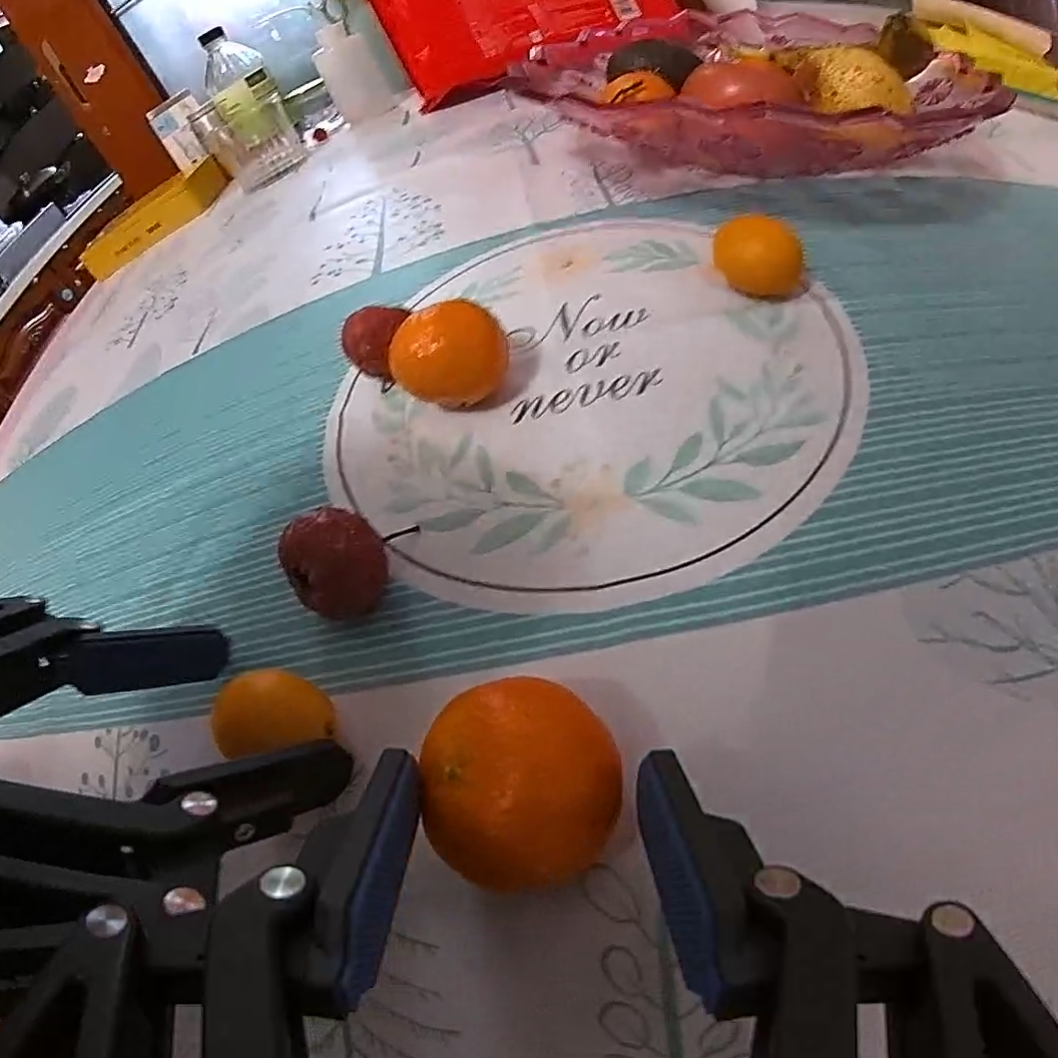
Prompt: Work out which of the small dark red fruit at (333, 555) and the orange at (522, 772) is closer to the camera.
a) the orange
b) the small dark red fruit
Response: a

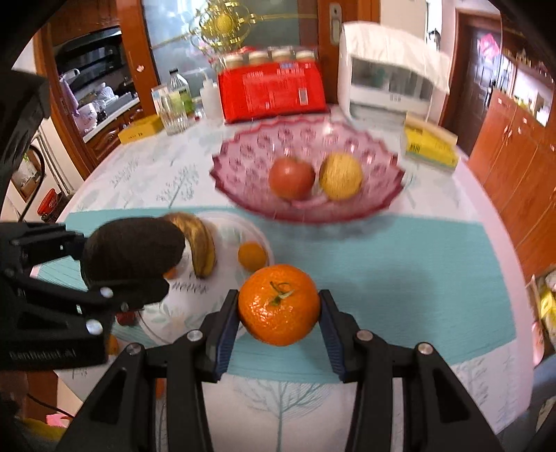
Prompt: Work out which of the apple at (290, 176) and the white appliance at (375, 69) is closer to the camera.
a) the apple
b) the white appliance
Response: a

